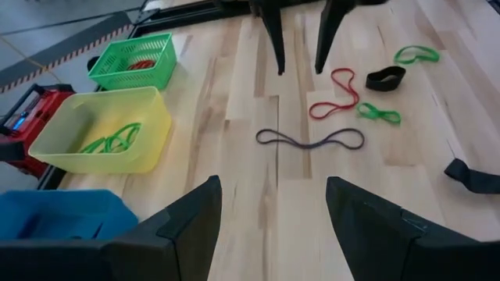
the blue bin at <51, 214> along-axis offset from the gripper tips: 8.4 inches
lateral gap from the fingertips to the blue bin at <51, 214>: Left by 12.1 inches
